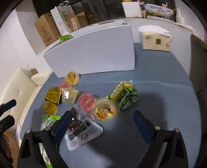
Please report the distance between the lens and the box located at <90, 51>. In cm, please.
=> 17.7 cm
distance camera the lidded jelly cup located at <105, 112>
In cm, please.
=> 12.1 cm
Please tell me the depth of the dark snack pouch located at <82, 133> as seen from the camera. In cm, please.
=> 12.5 cm
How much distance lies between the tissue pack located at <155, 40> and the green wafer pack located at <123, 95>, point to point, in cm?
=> 26.5 cm
